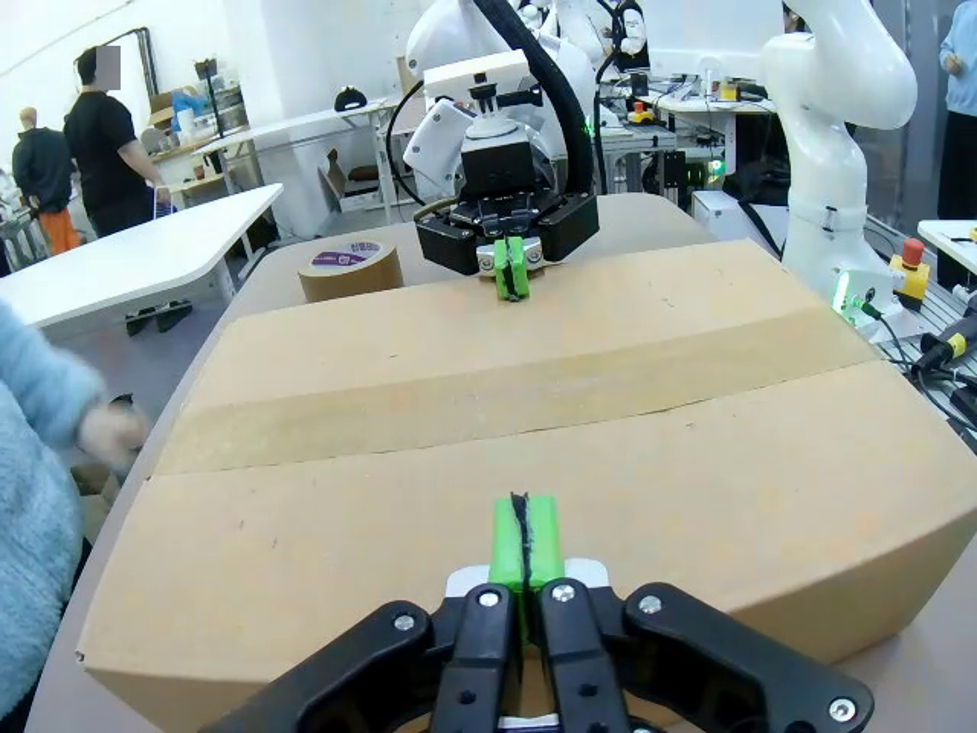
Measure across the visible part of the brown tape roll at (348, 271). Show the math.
Real size ≈ 10.6 cm
Edge pixels: (298, 277), (399, 259)
Apparent size = √((399 - 298)² + (277 - 259)²) = 103 px
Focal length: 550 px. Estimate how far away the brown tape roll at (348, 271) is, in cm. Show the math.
Distance = focal length · real size / apparent size = 550 · 10.6 / 103 = 56.6 cm
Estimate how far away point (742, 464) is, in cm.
18.0
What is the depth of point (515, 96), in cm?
37.2
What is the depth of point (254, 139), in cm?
265.4
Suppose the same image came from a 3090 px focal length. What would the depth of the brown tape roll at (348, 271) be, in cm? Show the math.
Distance = focal length · real size / apparent size = 3090 · 10.6 / 103 = 318.0 cm
